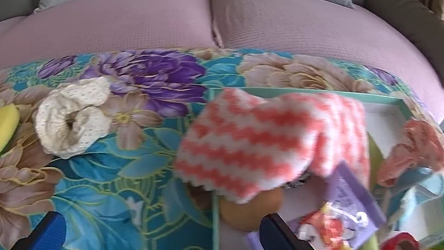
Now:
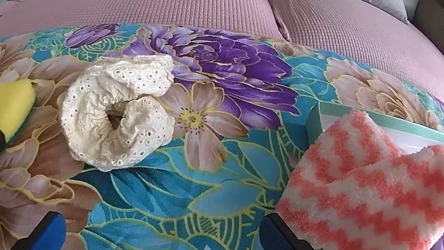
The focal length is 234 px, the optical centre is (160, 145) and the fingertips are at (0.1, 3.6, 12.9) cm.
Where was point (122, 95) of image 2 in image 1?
[73, 107]
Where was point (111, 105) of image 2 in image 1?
[68, 115]
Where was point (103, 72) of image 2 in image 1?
[59, 93]
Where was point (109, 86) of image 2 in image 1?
[65, 102]
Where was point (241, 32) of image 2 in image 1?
[174, 47]
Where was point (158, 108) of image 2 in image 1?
[97, 112]
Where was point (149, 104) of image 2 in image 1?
[91, 111]
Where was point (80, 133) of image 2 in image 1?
[49, 136]
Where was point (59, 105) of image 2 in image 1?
[34, 119]
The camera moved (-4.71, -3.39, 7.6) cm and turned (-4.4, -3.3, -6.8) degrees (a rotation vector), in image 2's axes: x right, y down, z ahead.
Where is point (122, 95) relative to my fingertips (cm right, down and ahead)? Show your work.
Match in image 1: (73, 107)
Lens distortion: too large to triangulate
Depth ≈ 16.7 cm
Right of the camera = (x - centre x) · depth / focal length = (122 - 160) · 16.7 / 234 = -2.7 cm
Down from the camera = (y - centre y) · depth / focal length = (95 - 145) · 16.7 / 234 = -3.6 cm
Offset = (right, down, depth) - fingertips = (-2.7, -3.6, 16.7) - (0.1, 3.6, 12.9) = (-2.8, -7.2, 3.8) cm
Between the fingers? no
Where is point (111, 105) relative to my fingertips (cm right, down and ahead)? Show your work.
Match in image 1: (68, 115)
Lens distortion: too large to triangulate
Depth ≈ 17.3 cm
Right of the camera = (x - centre x) · depth / focal length = (111 - 160) · 17.3 / 234 = -3.6 cm
Down from the camera = (y - centre y) · depth / focal length = (105 - 145) · 17.3 / 234 = -3.0 cm
Offset = (right, down, depth) - fingertips = (-3.6, -3.0, 17.3) - (0.1, 3.6, 12.9) = (-3.7, -6.6, 4.4) cm
Between the fingers? no
